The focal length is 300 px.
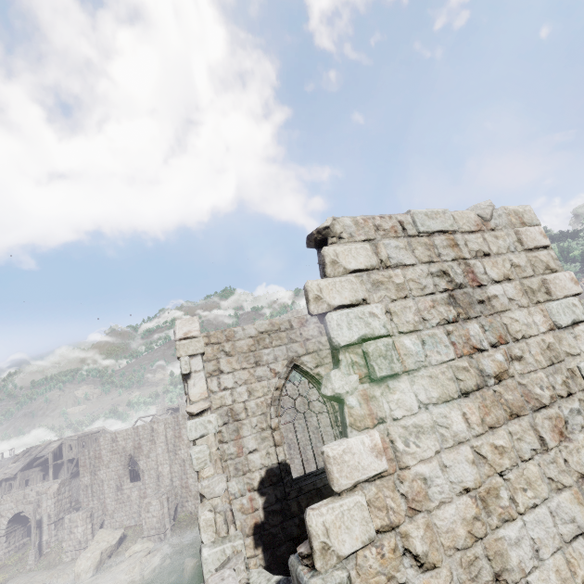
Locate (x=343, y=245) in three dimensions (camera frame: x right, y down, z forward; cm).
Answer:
(63, -57, 366)

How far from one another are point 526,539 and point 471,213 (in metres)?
4.08

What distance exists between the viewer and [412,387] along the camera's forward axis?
326cm

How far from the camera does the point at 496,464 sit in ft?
10.6

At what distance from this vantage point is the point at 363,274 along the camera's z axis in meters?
3.59

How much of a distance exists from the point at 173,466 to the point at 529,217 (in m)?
37.8

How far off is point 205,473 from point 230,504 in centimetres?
77

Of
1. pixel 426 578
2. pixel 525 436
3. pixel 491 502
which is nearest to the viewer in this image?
pixel 426 578

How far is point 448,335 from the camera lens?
3.66 m

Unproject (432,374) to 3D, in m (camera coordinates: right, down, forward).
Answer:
(1.60, 0.94, 3.39)

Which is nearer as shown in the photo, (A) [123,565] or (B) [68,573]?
(A) [123,565]

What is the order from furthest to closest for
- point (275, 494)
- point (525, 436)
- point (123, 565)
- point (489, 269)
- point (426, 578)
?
point (123, 565) → point (275, 494) → point (489, 269) → point (525, 436) → point (426, 578)

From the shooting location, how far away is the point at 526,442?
3.45 meters

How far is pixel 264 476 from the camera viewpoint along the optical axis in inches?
293

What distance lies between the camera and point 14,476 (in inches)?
1620

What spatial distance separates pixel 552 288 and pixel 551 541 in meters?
3.22

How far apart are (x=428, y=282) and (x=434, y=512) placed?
8.17 ft

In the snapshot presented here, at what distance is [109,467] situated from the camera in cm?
3341

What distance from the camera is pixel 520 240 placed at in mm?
4718

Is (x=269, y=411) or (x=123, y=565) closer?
(x=269, y=411)

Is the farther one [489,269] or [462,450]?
[489,269]

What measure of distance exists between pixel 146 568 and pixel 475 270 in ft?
111

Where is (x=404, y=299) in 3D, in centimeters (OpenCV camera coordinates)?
(138, 10, 364)
